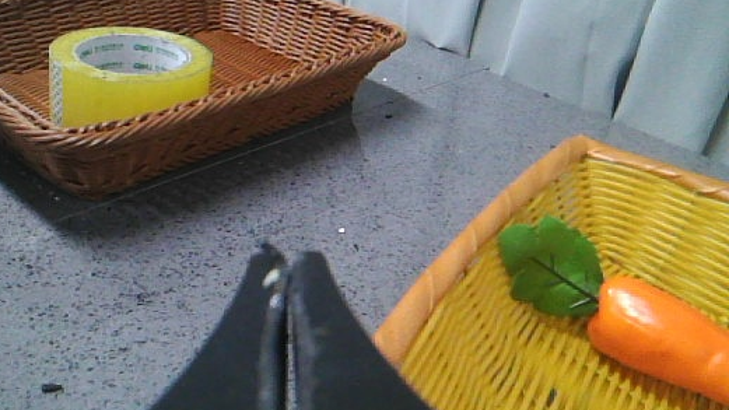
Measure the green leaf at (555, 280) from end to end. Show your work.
Real span ≈ 5.1 cm
Opposite edges: (540, 221), (565, 315)
Span in pixels = √((565 - 540)² + (315 - 221)²) = 97 px
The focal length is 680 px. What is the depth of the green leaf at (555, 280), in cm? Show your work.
Depth = focal length · real span / span in pixels = 680 · 5.1 / 97 = 35.8 cm
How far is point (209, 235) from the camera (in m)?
0.403
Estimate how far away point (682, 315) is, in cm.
31.9
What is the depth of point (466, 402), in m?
0.284
